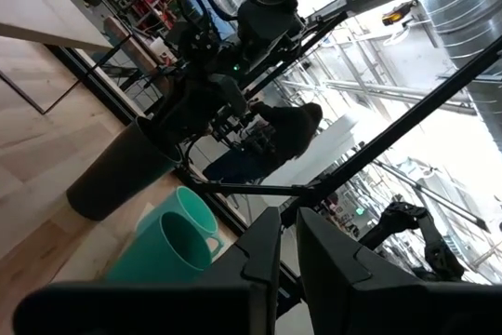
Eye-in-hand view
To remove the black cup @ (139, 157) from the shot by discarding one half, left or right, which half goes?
Left
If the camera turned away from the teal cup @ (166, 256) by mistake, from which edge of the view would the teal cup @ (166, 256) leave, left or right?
Left
